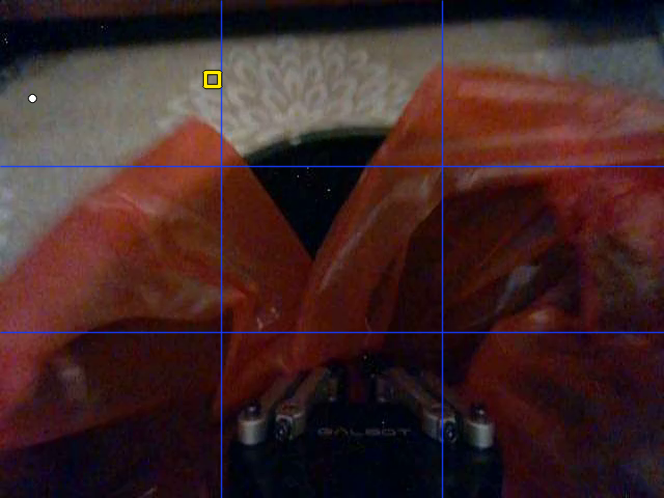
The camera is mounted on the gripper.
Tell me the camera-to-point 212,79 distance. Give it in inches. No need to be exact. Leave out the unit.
23
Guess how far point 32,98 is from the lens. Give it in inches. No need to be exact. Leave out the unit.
21
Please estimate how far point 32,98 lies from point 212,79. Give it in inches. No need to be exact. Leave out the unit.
11
